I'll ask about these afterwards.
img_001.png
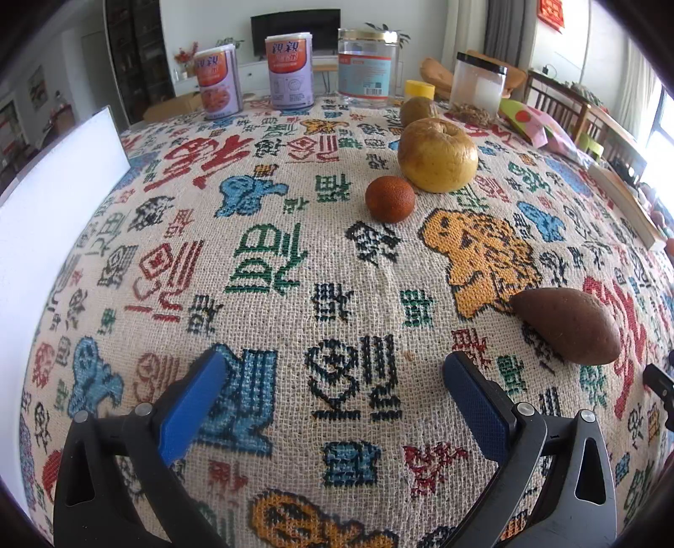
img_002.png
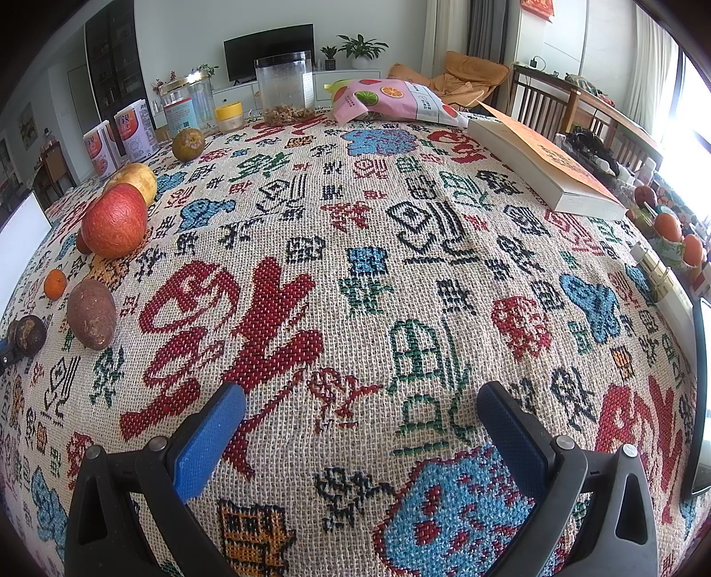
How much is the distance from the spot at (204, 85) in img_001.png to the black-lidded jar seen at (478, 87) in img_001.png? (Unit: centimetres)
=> 41.6
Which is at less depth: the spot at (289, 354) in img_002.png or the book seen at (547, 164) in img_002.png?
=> spot at (289, 354) in img_002.png
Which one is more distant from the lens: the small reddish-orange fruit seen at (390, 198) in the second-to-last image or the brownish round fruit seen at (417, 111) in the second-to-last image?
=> brownish round fruit
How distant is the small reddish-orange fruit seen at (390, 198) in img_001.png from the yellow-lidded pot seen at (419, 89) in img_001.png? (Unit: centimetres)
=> 29.0
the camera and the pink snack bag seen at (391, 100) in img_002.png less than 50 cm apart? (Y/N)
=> Y
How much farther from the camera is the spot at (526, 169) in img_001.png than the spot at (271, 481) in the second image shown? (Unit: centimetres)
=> 15.1
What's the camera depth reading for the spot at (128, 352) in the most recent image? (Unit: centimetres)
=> 12.0
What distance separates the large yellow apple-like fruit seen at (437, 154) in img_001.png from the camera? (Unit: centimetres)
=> 15.3
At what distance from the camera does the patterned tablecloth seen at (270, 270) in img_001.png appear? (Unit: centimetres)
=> 14.4
